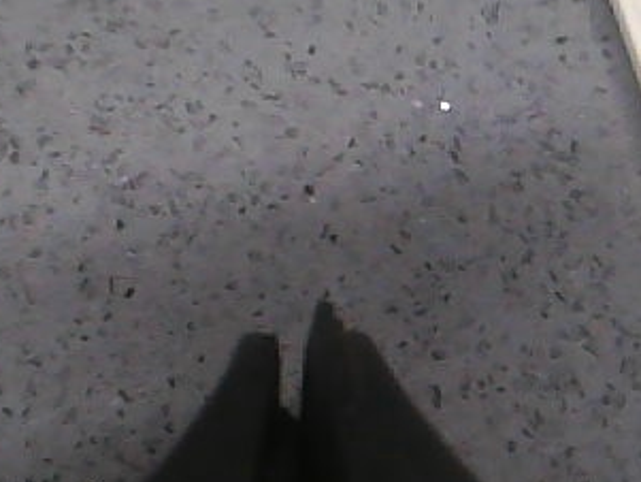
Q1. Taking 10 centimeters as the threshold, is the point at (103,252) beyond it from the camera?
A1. yes

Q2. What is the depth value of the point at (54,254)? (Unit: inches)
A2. About 8.7 inches.

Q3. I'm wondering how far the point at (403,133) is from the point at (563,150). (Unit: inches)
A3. Roughly 1.4 inches.

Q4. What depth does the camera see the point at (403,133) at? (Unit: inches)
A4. 8.9 inches, roughly.

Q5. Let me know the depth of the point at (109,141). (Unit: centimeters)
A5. Somewhere near 22.8 centimeters.

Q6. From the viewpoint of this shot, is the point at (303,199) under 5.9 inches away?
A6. no

